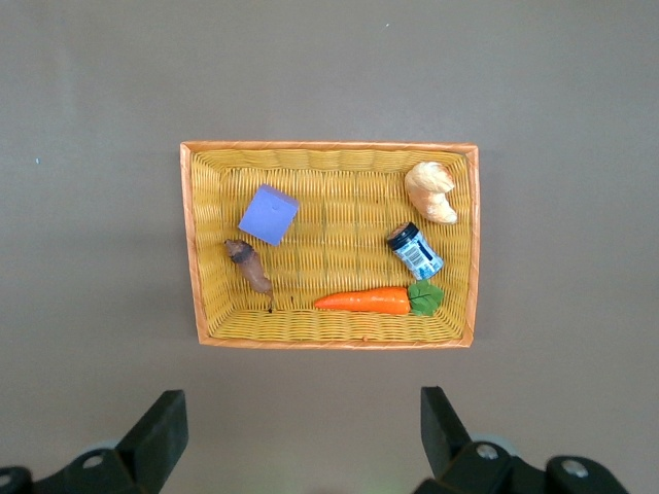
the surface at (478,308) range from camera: 62.3 cm
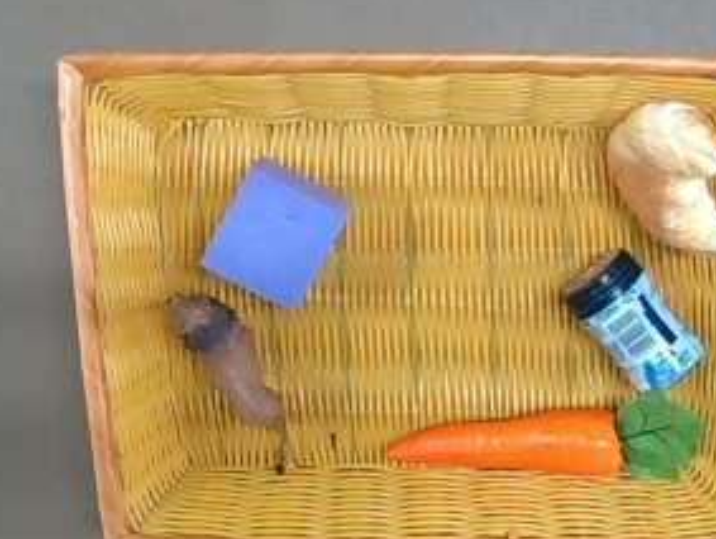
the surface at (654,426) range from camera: 56.0 cm
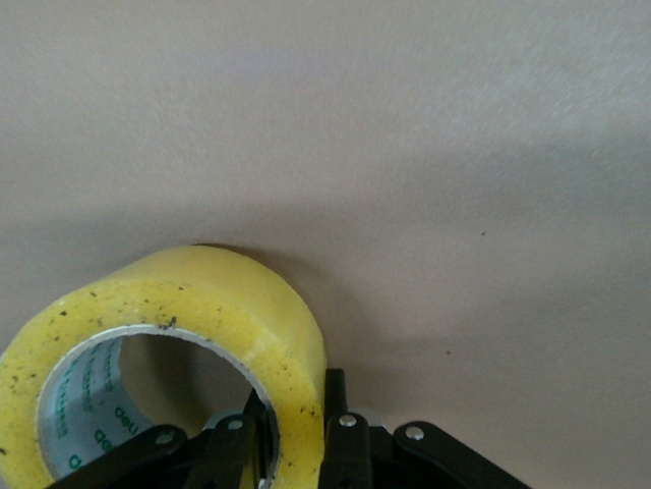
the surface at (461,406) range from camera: 17.1 cm
